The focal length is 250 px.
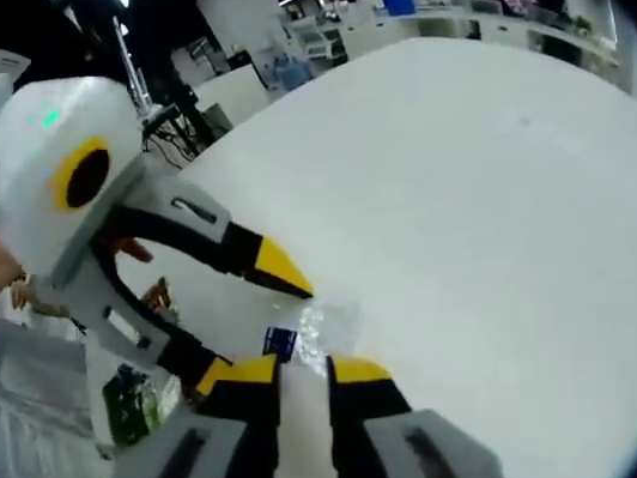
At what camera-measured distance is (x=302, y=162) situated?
27.6cm

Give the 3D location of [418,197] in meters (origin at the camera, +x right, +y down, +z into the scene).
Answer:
(0.078, -0.033, 0.183)

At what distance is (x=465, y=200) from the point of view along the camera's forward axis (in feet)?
0.54

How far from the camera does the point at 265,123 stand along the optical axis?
1.360 feet

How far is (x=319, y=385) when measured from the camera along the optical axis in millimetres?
123

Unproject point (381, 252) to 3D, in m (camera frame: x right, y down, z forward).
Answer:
(0.042, 0.009, 0.165)

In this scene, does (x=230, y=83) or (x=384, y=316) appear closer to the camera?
(x=384, y=316)

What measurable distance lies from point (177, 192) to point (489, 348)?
190mm

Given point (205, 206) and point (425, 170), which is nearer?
point (205, 206)

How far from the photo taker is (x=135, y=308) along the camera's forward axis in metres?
0.09

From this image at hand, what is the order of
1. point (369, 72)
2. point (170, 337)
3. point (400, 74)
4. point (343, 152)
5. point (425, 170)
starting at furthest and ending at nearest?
point (369, 72) → point (400, 74) → point (343, 152) → point (425, 170) → point (170, 337)

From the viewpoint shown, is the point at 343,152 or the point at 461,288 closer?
the point at 461,288

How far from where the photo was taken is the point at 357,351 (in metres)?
0.13

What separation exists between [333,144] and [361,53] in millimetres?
2626

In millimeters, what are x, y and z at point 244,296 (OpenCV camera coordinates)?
(-56, 44, 182)

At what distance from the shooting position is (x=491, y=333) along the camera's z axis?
10.5 cm

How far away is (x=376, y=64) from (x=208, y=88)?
59.09 inches

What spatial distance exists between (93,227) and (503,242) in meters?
0.23

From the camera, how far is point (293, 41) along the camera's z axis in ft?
8.31

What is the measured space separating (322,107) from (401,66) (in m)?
0.22

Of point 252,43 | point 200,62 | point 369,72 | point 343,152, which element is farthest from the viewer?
point 200,62

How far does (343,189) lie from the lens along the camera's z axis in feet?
0.72

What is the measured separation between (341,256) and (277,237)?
6.4 cm
